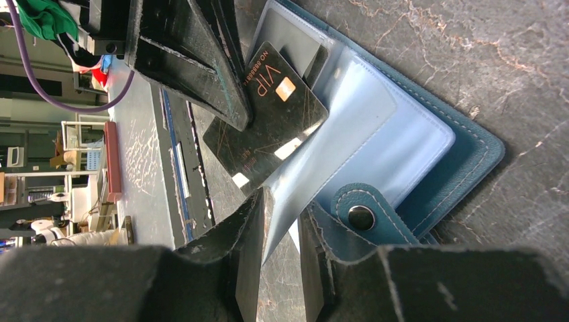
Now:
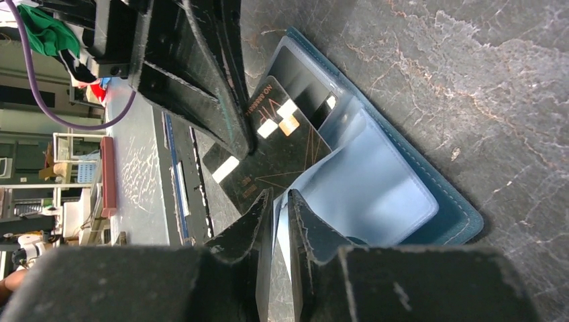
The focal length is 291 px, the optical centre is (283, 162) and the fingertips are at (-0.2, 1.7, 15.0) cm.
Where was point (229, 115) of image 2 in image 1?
[227, 85]
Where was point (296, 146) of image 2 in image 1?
[293, 111]
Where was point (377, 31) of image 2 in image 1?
out of view
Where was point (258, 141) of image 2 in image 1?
[257, 110]
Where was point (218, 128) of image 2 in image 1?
[217, 100]
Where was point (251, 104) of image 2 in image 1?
[248, 73]
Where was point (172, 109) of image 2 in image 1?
[170, 85]
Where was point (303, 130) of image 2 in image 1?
[299, 93]
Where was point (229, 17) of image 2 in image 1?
out of view
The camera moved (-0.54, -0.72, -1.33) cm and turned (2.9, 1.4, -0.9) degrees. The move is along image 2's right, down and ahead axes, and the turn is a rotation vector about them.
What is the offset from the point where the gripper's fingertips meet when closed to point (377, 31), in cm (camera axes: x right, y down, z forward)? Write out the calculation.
Match in image 1: out of view, so can't triangulate
Estimated depth: about 14.4 cm
Right of the camera = (x - centre x) * depth / focal length = (377 - 283) * 14.4 / 291 = 4.7 cm
Down from the camera = (y - centre y) * depth / focal length = (31 - 162) * 14.4 / 291 = -6.5 cm
Offset = (right, down, depth) - fingertips = (4.7, -6.5, 14.4) - (-0.2, 1.7, 15.0) = (4.9, -8.2, -0.6) cm
Between the fingers? no
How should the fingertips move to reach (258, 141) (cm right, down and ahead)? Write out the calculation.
Match in image 1: (257, 110)
Lens distortion: small
With the camera's turn undone = (257, 110) rotated by (-2.9, -1.4, 0.9) degrees = (251, 125)
Disparity in y = 125 - 141 = -16 px
Pixels from centre = 125 - 162 = -37 px
Depth = (focal length * move down - pixels from centre * move ahead) / disparity = (291 * (-0.72) - (-37) * (-1.33)) / (-16) = (-209.52 - 49.21) / (-16) = -258.73 / (-16) = 16.2 cm
Right of the camera = (x - centre x) * depth / focal length = (258 - 283) * 16.2 / 291 = -1.4 cm
Down from the camera = (y - centre y) * depth / focal length = (141 - 162) * 16.2 / 291 = -1.2 cm
Offset = (right, down, depth) - fingertips = (-1.4, -1.2, 16.2) - (-0.2, 1.7, 15.0) = (-1.2, -2.9, 1.2) cm
Between the fingers? no
